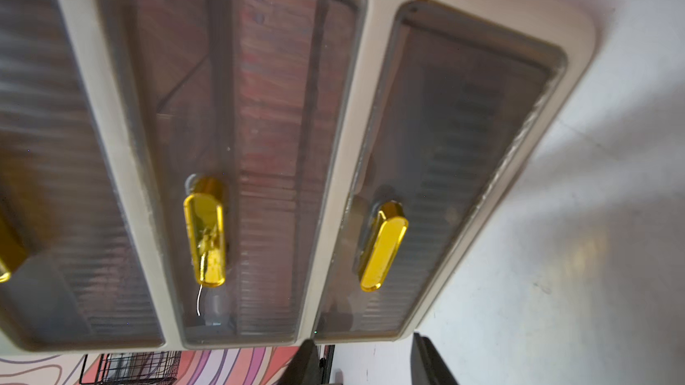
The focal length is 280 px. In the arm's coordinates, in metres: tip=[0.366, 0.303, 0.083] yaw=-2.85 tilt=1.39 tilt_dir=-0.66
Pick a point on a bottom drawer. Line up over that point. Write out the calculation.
Bottom drawer: pixel (457, 141)
Spot straight below the gripper: (547, 353)
Error right in the image: about 0.023 m (measured in the arm's xy plane; from this camera angle, the point appears left of the landing spot)
Error up in the image: about 0.073 m
Image right, in the arm's axes = (cos(yaw), sin(yaw)) = (cos(-2.85), sin(-2.85)) = (-0.958, -0.287)
Image up, in the arm's axes = (-sin(yaw), cos(yaw)) = (0.287, -0.958)
Move = error right * image right + error up * image up = 0.023 * (-0.958, -0.287) + 0.073 * (0.287, -0.958) = (-0.001, -0.077) m
Target = tip + move = (0.366, 0.303) + (-0.001, -0.077) = (0.365, 0.226) m
Distance to move = sqrt((-0.001)^2 + (-0.077)^2) = 0.077 m
Lined up before moving (within 0.02 m)? 0.077 >= 0.02, so no
